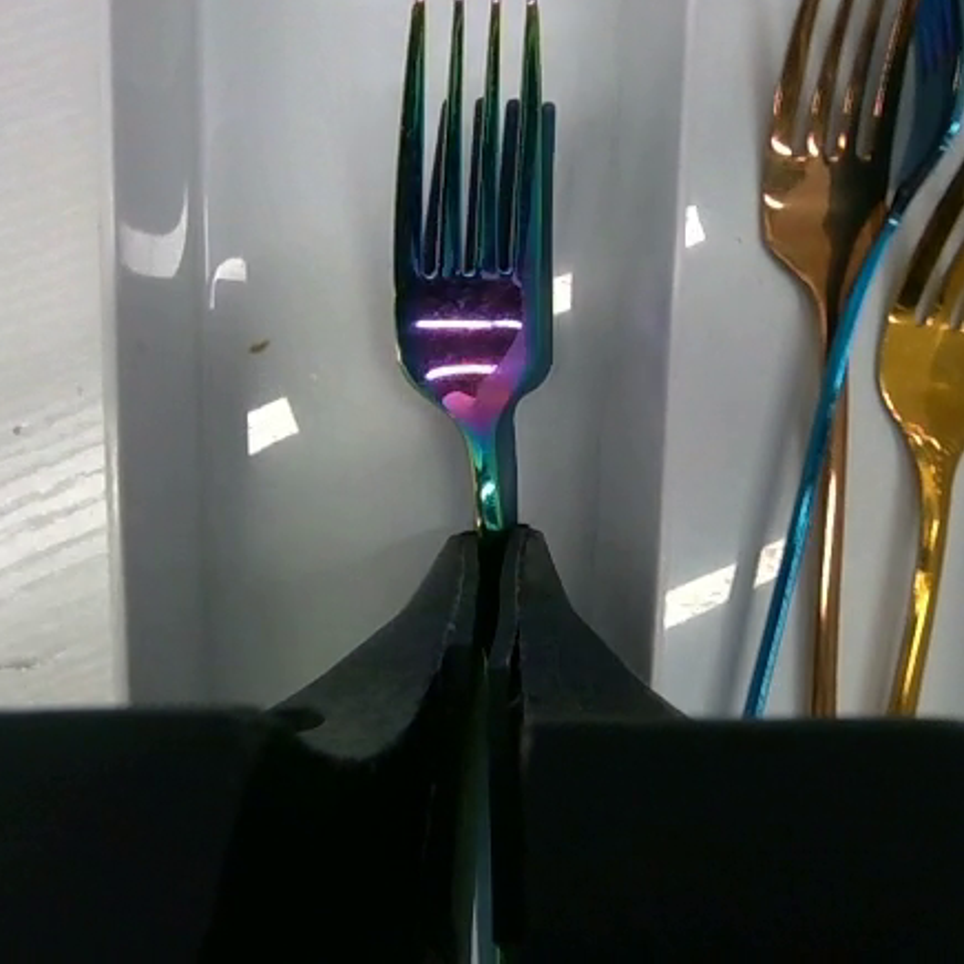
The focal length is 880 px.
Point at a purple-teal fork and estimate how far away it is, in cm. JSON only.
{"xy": [476, 328], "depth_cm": 13.5}
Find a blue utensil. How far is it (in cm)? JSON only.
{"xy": [936, 71], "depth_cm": 14.4}
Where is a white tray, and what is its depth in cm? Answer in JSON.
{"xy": [153, 237], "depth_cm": 14.7}
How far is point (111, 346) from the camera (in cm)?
14.8
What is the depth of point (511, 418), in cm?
14.1
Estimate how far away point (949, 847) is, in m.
0.031
